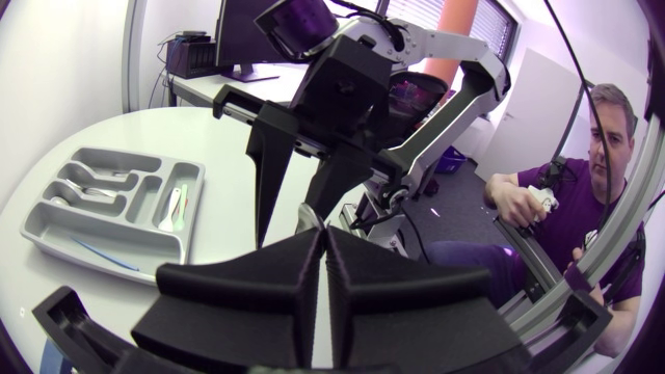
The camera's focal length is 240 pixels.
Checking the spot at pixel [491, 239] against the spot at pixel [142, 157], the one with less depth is the spot at pixel [142, 157].
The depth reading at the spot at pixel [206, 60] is 109cm.
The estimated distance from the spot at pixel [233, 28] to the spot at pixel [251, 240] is 104cm.
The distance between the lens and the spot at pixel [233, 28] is 94cm.
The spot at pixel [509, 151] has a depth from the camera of 239cm.
